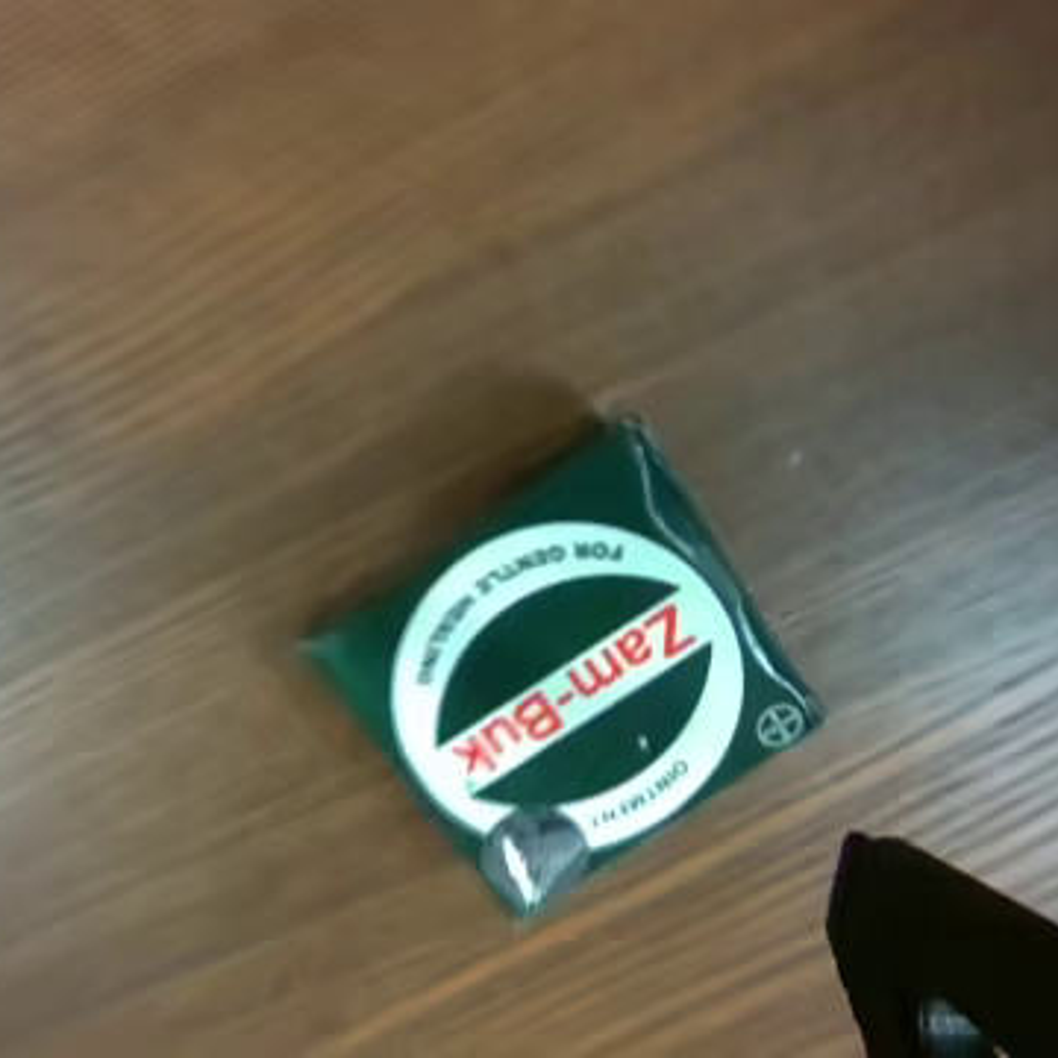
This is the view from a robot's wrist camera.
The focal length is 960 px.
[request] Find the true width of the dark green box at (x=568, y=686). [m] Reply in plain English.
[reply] The dark green box at (x=568, y=686) has a width of 0.063 m.
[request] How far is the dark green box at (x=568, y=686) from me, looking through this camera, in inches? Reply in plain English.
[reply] The z-distance from the camera to the dark green box at (x=568, y=686) is 6.1 in.
